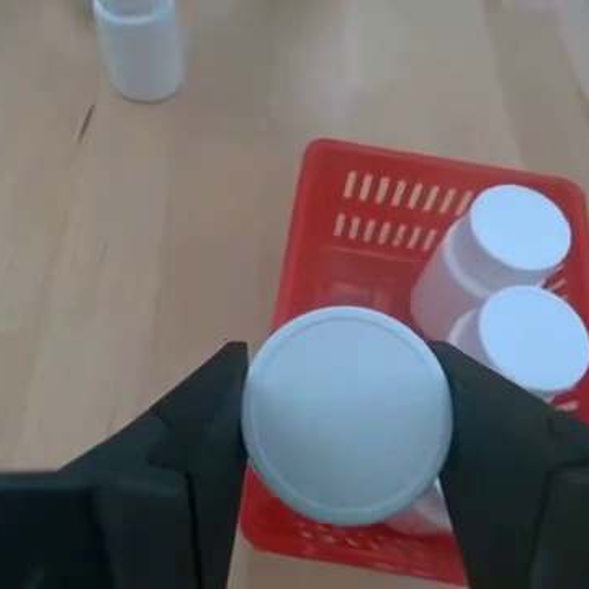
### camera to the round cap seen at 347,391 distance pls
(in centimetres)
~8.4 cm

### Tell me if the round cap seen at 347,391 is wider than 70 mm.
nope

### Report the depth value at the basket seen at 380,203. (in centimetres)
~23.2 cm

